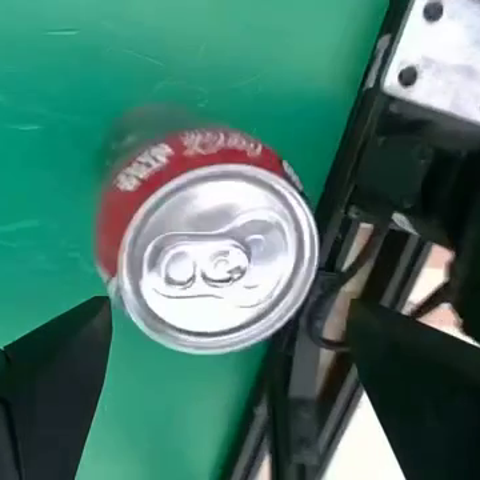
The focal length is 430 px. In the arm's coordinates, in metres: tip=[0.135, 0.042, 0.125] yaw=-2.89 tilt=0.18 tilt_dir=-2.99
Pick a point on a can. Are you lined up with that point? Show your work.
Can: pixel (206, 228)
Where the gripper would land: (232, 316)
Gap right in the picture ≈ -0.007 m
Gap up in the picture ≈ 0.024 m
Picture right, in the arm's axes = (cos(yaw), sin(yaw)) = (cos(-2.89), sin(-2.89)) = (-0.969, -0.249)
Picture up, in the arm's axes = (-sin(yaw), cos(yaw)) = (0.249, -0.969)
Move = gap right × picture right + gap up × picture up = -0.007 × (-0.969, -0.249) + 0.024 × (0.249, -0.969) = (0.013, -0.022) m
New position = tip + move = (0.135, 0.042) + (0.013, -0.022) = (0.148, 0.020) m
Distance to move = √(0.013² + (-0.022)²) = 0.026 m
Lined up (within 0.02 m)? 0.026 ≥ 0.02, so no
